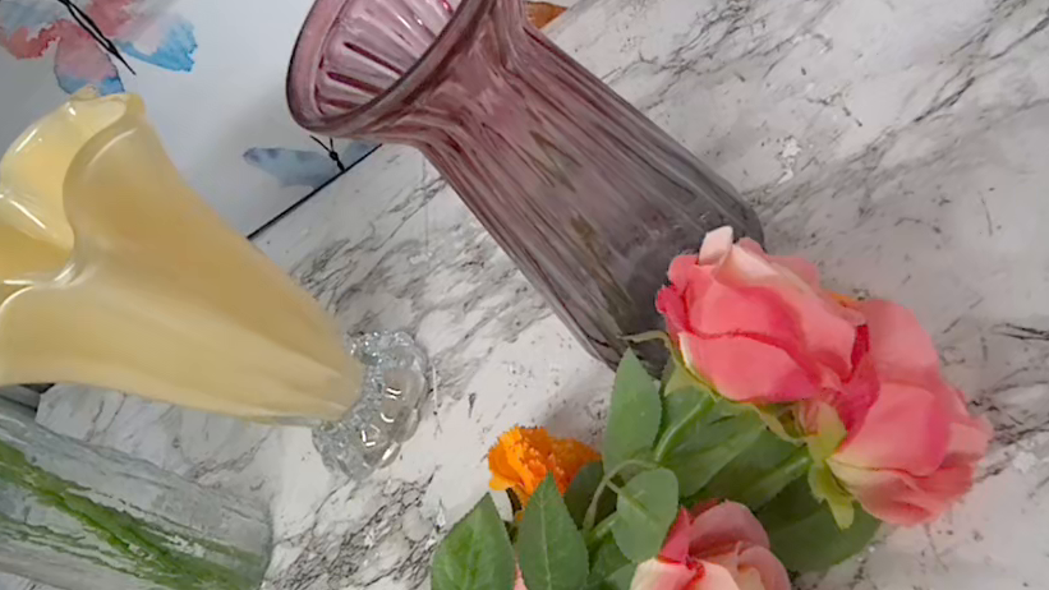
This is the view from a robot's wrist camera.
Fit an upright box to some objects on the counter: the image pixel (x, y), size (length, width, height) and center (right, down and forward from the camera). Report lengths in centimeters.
1. pink artificial rose: [911, 445], [6.8, 4.6, 5.6], [14.4, 4.3, 31.0] cm

